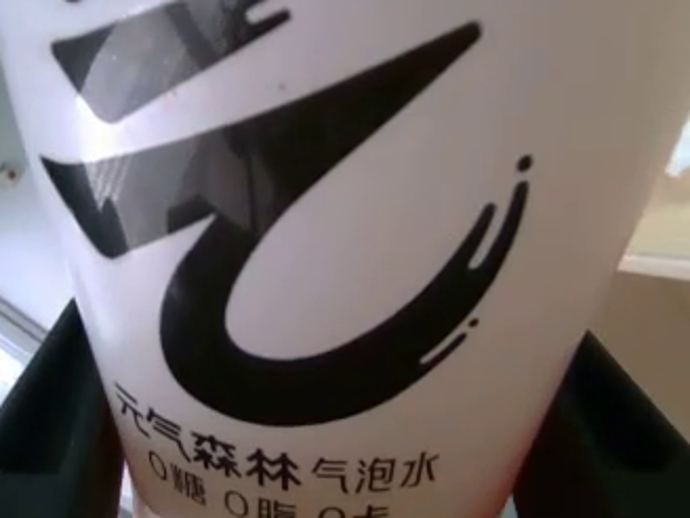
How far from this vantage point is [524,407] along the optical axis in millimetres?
79

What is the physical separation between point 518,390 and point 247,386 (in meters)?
0.030

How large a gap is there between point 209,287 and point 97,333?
0.061ft

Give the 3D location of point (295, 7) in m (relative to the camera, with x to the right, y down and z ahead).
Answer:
(-0.004, -0.018, 0.050)

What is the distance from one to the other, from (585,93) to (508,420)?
3.7 centimetres

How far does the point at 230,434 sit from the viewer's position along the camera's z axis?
0.071m

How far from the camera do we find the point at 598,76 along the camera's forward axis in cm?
5.7

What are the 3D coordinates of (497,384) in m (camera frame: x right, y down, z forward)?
(0.015, 0.013, 0.073)

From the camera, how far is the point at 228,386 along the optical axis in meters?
0.067

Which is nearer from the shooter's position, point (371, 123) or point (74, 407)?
point (371, 123)

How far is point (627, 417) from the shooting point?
9.0 cm

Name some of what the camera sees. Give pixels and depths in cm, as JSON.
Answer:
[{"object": "bottle", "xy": [293, 230], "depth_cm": 5.9}]

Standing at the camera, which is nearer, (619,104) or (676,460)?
(619,104)

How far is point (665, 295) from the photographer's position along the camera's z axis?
110.8 centimetres

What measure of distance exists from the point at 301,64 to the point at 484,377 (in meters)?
0.037

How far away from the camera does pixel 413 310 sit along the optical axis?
64 mm

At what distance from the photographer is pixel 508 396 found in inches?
2.97

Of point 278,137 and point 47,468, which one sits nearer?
point 278,137
